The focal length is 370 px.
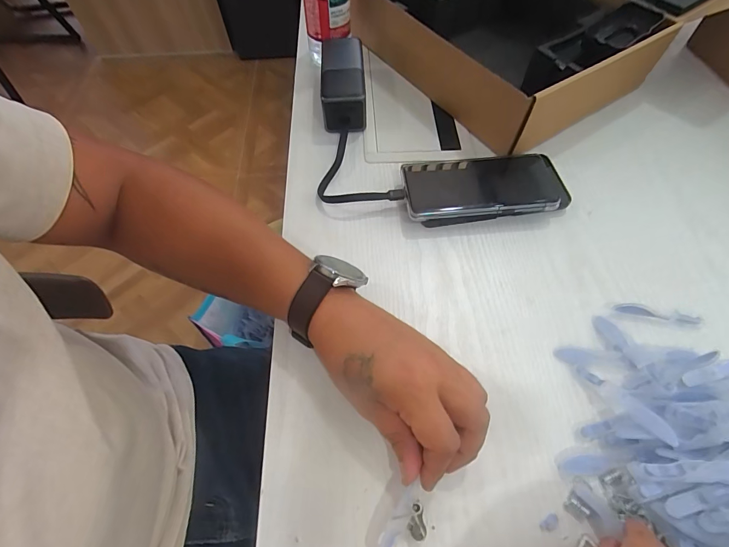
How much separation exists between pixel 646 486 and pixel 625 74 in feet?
1.452

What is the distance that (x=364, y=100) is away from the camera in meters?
0.423

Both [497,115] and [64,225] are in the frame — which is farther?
[497,115]

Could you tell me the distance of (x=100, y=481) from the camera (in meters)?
0.274

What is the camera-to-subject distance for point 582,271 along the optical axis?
1.200 ft

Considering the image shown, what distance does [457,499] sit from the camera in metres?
0.273

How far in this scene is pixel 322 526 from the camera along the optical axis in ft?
0.874

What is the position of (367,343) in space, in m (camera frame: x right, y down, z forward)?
(0.002, 0.050, 0.269)

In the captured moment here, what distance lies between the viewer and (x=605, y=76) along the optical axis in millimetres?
415

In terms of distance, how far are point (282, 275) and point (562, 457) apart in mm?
261

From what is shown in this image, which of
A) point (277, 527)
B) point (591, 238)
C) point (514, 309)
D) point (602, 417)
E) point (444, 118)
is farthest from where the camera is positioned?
point (444, 118)

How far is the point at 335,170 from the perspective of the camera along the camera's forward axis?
426 millimetres

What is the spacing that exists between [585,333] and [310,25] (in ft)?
1.581

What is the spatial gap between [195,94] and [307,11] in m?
1.252

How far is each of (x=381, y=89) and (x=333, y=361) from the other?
398 millimetres

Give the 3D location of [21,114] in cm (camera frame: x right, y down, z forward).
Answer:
(-23.9, -11.1, 25.9)

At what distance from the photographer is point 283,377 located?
1.054ft

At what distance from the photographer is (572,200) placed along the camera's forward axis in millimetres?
405

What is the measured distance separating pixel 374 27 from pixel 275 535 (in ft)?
1.821

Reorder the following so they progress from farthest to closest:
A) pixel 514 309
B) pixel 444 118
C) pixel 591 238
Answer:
pixel 444 118 > pixel 591 238 > pixel 514 309

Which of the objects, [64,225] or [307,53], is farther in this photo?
[307,53]

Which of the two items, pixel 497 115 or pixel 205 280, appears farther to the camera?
pixel 497 115

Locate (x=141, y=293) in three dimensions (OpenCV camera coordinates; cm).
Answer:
(-66.1, 5.9, 110.2)
